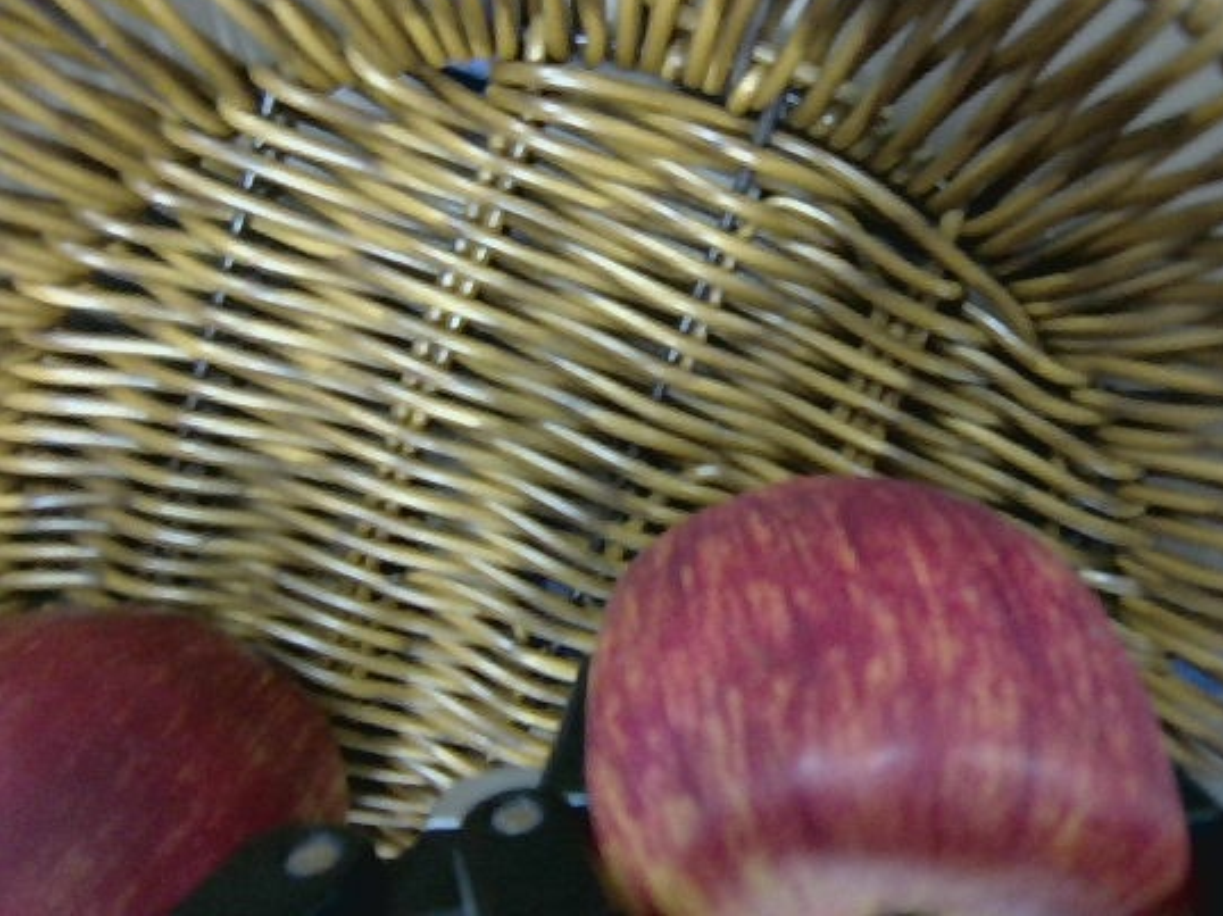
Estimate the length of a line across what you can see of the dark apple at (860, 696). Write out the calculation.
True size ≈ 6.4 cm
Opposite edges: (589, 696), (1146, 696)
Size in pixels = 1146 - 589 = 557 px
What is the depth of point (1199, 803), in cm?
11.6
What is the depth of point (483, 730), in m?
0.193
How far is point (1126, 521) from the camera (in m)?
0.172
